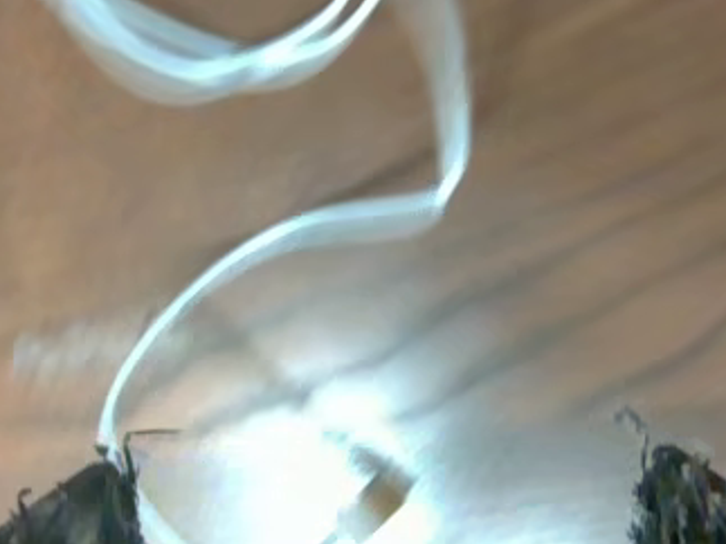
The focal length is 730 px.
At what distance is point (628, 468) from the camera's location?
0.22 m

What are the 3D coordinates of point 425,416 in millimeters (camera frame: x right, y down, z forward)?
(20, 46, 232)

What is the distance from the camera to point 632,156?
0.20 metres

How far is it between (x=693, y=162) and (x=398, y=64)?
0.276ft

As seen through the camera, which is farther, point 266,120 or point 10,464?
point 10,464

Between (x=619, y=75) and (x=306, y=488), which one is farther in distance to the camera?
(x=306, y=488)

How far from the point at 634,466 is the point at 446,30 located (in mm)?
140

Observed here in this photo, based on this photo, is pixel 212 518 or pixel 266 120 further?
pixel 212 518

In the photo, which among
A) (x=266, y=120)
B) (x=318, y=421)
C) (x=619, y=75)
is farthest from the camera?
(x=318, y=421)

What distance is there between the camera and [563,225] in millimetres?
206

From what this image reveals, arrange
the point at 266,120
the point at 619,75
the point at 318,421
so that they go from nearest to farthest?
the point at 619,75
the point at 266,120
the point at 318,421

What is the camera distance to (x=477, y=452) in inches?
9.10

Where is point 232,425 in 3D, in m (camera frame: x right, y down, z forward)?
(-0.044, 0.052, 0.248)

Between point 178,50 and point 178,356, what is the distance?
99 mm

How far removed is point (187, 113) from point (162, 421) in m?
0.11

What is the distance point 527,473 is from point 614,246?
0.08m

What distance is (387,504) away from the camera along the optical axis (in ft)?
0.80

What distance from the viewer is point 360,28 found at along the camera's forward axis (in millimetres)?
203

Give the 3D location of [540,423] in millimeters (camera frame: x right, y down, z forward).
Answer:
(54, 46, 224)

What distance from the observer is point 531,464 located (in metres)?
0.23

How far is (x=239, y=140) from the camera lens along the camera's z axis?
8.66 inches

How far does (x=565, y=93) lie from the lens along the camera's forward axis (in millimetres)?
196
